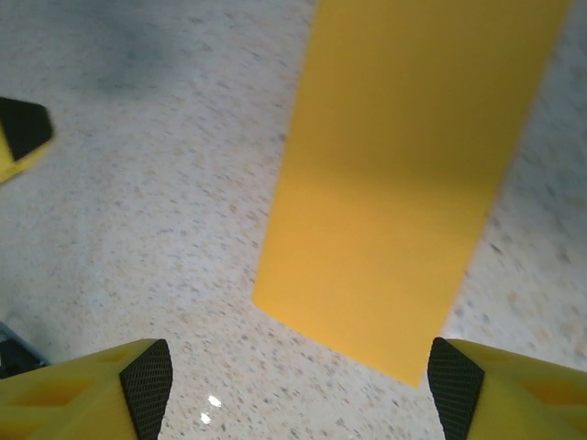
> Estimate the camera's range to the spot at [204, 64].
Close to 206 mm.
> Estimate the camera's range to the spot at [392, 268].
Close to 162 mm.
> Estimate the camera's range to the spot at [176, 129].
Close to 225 mm.
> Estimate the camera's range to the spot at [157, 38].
Close to 224 mm.
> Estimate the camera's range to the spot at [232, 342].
Close to 223 mm.
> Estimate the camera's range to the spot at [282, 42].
Close to 177 mm.
